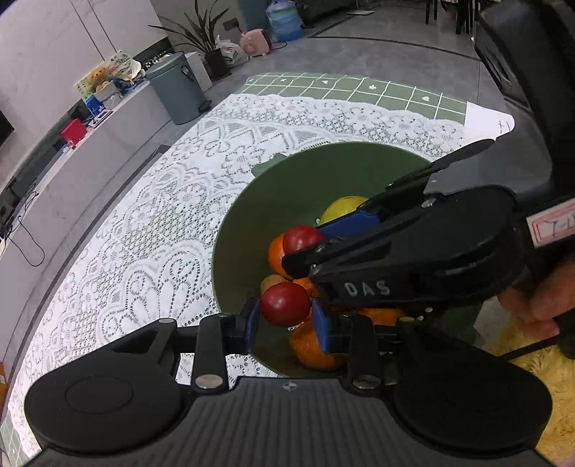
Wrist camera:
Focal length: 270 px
The point at [332, 112] sits 38.8 centimetres from the camera.
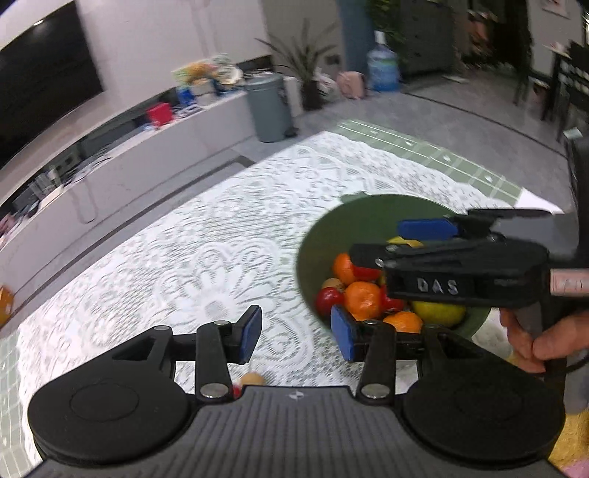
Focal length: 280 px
The point at [261, 235] sits 41.8 centimetres from the camera.
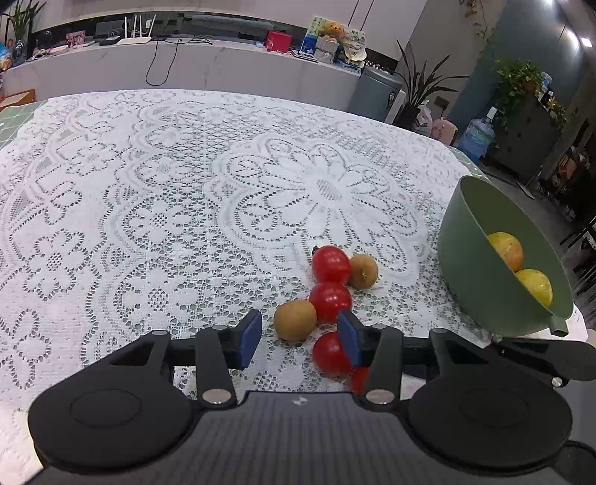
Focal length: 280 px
The point at [373, 338] sits 10.6 centimetres from the camera.
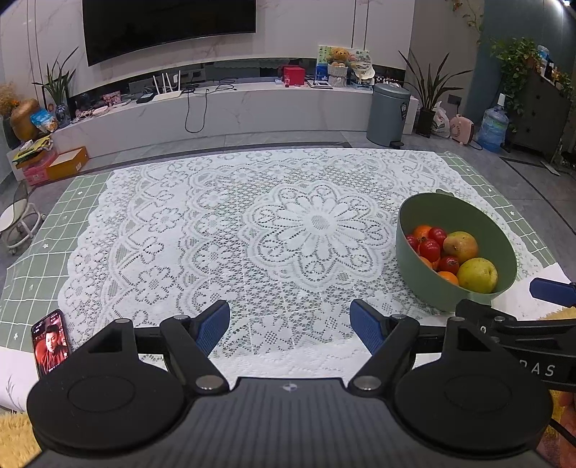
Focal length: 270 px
The point at [482, 108] sits 192.8 centimetres from the camera.
